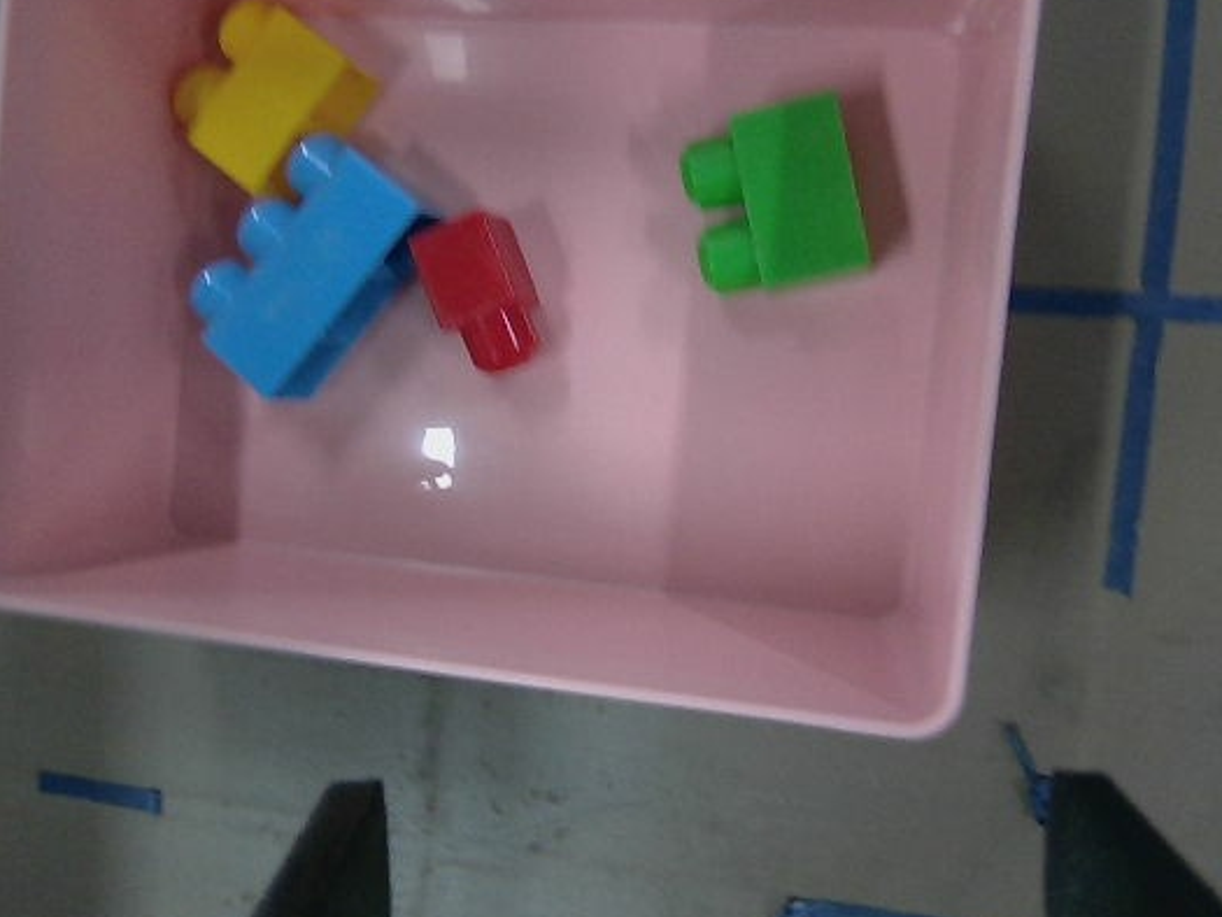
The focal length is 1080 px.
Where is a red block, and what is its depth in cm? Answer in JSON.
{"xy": [469, 259], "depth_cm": 39.2}
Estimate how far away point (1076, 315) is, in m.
0.39
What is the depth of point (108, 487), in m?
0.42
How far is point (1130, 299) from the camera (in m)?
0.39
